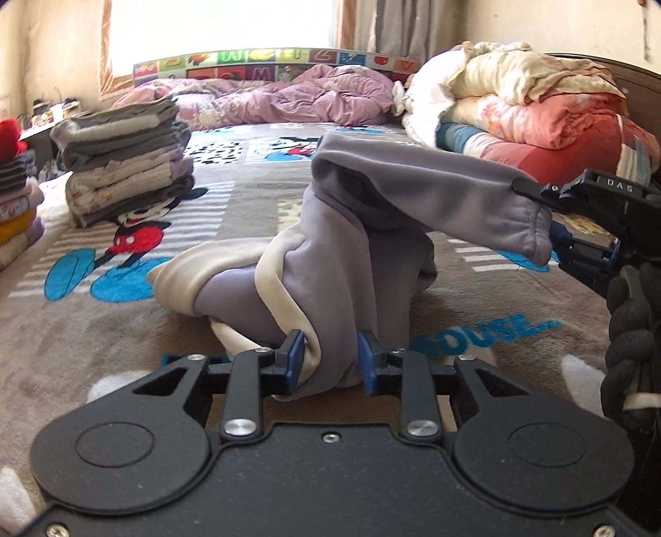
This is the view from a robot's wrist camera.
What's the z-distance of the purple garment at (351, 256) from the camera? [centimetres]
approx. 17.5 centimetres
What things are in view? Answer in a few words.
Gripper, garment, folded clothes, blankets, bed, window, curtain
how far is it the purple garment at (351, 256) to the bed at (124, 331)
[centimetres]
approx. 21.0 centimetres
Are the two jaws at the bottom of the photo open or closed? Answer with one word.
Open
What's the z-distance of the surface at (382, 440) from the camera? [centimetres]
approx. 5.6 centimetres
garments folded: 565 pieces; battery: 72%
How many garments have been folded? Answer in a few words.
565 pieces
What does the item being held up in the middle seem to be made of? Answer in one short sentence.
It seems to be made of soft fabric.
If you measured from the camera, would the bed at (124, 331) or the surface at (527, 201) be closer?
the surface at (527, 201)
